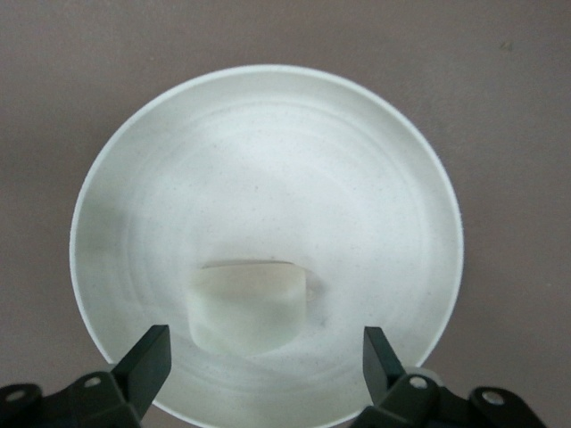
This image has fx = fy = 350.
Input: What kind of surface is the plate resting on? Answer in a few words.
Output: A plain, grey-brown flat surface
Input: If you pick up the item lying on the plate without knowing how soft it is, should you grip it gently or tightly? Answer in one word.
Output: Gently
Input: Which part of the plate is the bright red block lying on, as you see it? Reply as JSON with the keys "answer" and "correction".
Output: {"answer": "the lower part of the plate", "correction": "the block is whitish, not bright red"}
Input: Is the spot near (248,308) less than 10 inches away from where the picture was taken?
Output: Yep
